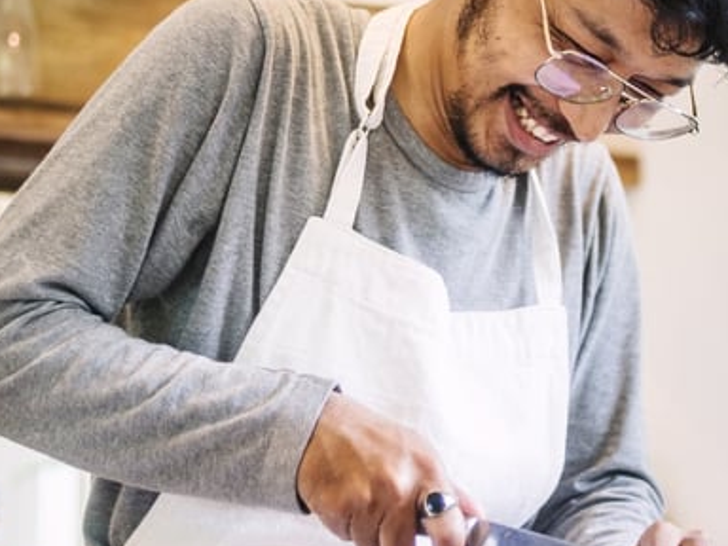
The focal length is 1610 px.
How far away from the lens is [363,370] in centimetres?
168

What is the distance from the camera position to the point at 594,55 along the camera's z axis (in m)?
1.59

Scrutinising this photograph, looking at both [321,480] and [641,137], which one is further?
[641,137]

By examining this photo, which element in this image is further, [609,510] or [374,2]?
[374,2]

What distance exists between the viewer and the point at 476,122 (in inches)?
66.1

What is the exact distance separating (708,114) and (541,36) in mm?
1766

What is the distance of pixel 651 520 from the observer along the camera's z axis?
1854 mm

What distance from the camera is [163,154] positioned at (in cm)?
157

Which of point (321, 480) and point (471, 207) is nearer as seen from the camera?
point (321, 480)

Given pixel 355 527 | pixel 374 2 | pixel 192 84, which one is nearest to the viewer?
pixel 355 527

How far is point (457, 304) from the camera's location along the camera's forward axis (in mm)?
1769

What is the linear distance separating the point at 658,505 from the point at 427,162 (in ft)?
1.61

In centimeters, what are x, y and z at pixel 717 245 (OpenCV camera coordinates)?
(73, -6, 328)

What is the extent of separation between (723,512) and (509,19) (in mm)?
1845

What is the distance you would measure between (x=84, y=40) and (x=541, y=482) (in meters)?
1.79

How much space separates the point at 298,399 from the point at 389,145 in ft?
1.56

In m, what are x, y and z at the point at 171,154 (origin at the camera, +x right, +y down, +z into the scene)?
(-0.19, -0.12, 1.57)

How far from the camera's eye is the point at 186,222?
1613 millimetres

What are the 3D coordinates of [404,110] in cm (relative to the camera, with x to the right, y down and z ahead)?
(4, -18, 175)

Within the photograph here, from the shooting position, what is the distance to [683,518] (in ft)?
11.1

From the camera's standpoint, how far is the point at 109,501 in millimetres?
1698

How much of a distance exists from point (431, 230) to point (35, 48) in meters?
1.62

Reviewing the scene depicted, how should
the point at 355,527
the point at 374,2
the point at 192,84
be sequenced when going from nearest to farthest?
the point at 355,527
the point at 192,84
the point at 374,2
